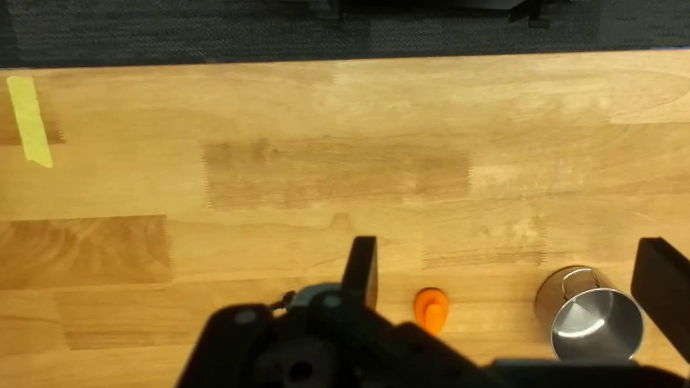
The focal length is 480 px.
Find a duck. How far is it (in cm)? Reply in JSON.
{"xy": [431, 310], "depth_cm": 51.5}
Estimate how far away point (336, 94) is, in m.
0.481
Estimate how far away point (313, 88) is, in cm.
47.9
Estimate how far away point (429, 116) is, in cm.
48.8
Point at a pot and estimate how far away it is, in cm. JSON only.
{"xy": [599, 324], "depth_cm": 54.5}
